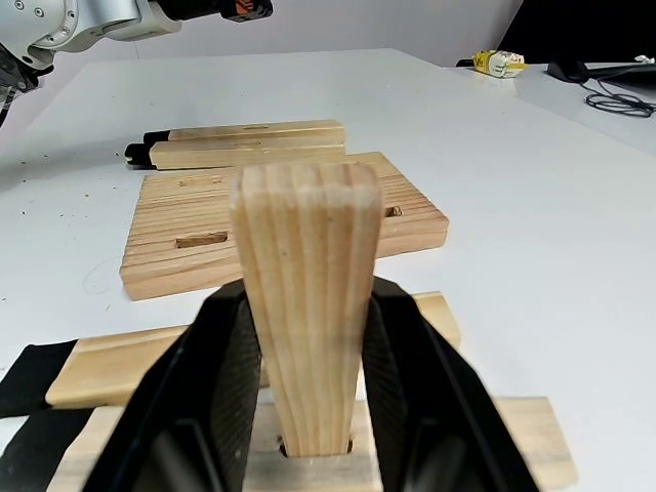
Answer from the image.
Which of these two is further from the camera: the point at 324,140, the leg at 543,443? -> the point at 324,140
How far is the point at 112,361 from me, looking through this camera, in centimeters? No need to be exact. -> 15 centimeters
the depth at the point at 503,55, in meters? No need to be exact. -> 0.62 meters
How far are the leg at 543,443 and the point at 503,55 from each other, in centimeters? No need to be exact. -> 75 centimeters
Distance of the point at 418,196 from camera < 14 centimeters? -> no
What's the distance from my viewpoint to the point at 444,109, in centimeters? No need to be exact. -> 47 centimeters
